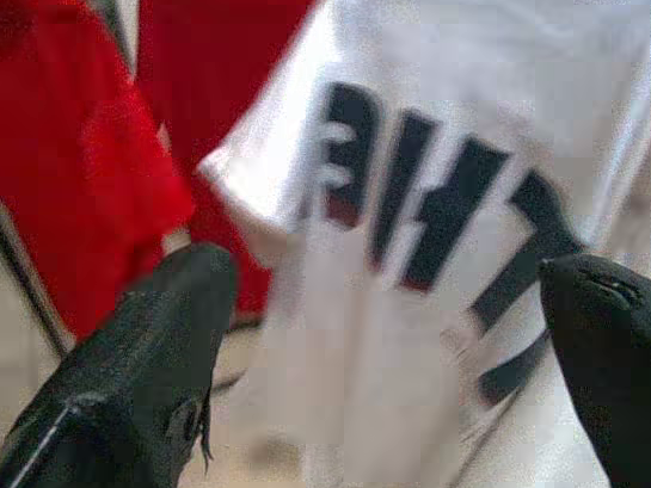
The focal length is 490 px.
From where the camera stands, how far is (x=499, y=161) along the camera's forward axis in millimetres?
275

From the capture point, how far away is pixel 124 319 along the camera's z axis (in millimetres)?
76

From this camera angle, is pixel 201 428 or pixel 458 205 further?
pixel 458 205

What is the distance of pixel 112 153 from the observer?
578 mm

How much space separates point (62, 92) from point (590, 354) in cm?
62.5

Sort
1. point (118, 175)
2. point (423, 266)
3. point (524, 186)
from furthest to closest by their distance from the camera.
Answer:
point (118, 175) > point (423, 266) > point (524, 186)

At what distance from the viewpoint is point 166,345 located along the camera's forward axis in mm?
70

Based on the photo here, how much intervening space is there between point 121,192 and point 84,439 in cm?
58.7

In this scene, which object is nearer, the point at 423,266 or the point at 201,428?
the point at 201,428

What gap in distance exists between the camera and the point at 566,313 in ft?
0.284

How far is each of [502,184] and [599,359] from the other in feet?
0.712

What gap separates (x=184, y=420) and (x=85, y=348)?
1.8 cm

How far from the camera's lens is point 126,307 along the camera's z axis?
7.8 cm

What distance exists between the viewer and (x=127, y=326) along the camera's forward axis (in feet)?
0.243

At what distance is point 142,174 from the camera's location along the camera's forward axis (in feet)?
1.935

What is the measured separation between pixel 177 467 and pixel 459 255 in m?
0.269

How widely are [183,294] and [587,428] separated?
72 mm

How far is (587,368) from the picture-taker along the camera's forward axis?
81mm

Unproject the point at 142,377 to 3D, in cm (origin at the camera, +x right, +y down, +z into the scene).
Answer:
(-2.4, 1.8, 6.6)

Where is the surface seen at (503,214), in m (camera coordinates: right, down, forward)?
(0.107, -0.018, 0.286)

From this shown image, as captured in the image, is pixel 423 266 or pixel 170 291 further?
pixel 423 266

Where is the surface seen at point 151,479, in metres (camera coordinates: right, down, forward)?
(-0.023, 0.031, 0.064)

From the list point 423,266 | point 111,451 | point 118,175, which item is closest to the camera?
point 111,451
